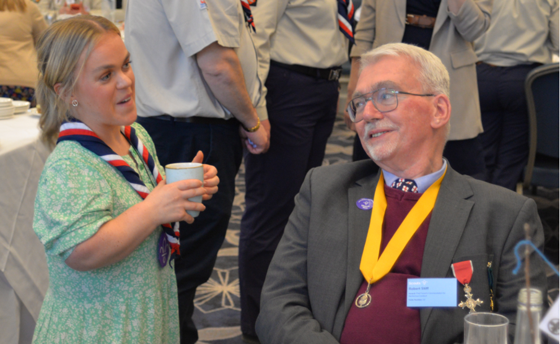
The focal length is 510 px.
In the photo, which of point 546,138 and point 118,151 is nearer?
point 118,151

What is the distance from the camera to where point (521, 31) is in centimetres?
350

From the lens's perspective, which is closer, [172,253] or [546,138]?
[172,253]

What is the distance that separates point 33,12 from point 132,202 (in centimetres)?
230

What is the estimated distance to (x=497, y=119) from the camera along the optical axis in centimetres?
358

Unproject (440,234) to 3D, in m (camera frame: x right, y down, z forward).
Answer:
(0.42, 0.16, 1.33)

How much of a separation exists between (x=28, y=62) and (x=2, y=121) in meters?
0.88

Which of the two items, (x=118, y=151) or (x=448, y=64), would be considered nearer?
(x=118, y=151)

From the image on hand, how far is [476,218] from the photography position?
4.41 ft

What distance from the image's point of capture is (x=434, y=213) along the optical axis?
1368 mm

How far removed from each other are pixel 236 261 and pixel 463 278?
212cm

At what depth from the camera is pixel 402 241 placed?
1.35 metres

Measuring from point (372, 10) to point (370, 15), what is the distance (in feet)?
0.10

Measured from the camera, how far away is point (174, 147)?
6.53ft

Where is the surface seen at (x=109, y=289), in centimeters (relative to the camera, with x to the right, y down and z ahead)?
(-46, 32, 137)

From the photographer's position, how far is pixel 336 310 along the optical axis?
4.38 feet

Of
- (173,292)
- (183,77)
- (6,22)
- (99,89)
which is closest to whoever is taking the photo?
(99,89)

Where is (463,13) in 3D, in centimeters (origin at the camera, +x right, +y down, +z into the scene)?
(85, -73, 235)

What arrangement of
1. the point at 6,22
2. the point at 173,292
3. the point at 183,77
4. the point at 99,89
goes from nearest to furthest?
the point at 99,89, the point at 173,292, the point at 183,77, the point at 6,22

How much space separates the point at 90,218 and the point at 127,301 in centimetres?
28

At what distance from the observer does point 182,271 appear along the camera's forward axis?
6.70 ft

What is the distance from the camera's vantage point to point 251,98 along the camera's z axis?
2090mm

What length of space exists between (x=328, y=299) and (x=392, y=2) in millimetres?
1658
